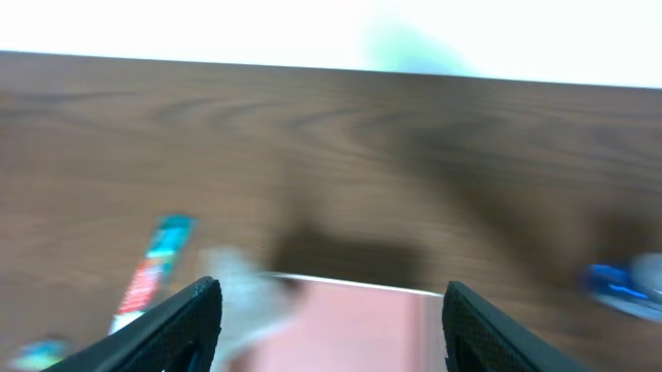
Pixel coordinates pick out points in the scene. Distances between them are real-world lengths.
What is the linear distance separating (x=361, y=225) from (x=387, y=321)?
0.12 m

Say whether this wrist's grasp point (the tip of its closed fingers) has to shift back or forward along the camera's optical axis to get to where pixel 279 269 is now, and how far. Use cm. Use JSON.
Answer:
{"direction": "forward", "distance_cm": 32.0}

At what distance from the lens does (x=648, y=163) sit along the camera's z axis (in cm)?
42.8

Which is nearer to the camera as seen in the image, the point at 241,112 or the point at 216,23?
the point at 216,23

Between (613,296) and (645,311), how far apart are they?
26 millimetres

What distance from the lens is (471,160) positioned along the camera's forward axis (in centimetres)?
44.5

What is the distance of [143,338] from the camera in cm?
6.3

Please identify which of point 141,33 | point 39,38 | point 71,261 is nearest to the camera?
point 71,261

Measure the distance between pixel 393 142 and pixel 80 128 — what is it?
464 millimetres

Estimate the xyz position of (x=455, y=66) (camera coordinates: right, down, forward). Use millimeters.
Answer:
(178, -164, 466)

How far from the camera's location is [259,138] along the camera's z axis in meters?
0.47

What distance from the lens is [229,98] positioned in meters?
0.50

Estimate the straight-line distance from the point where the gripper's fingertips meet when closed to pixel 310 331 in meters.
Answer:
0.32

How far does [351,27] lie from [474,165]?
0.785 ft

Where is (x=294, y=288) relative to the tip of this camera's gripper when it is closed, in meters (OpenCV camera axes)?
(-0.040, 0.091, 0.310)

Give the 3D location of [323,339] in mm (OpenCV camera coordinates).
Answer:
(-5, 179, 385)

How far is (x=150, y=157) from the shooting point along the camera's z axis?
47.6 centimetres

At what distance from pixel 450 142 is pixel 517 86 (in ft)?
0.44

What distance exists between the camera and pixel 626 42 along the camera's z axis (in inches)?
15.27

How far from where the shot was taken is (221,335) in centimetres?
39.2

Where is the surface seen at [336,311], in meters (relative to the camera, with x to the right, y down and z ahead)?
(0.010, 0.150, 0.393)

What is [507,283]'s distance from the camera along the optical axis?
1.287 feet

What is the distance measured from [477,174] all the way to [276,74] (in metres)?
0.32

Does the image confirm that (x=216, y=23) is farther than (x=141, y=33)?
No

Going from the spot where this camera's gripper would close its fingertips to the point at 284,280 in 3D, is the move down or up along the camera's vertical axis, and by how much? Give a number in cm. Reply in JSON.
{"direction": "down", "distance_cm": 8.3}

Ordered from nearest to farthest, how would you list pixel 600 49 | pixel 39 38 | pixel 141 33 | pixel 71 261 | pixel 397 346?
pixel 397 346 < pixel 600 49 < pixel 71 261 < pixel 141 33 < pixel 39 38

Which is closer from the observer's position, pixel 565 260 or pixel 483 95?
pixel 565 260
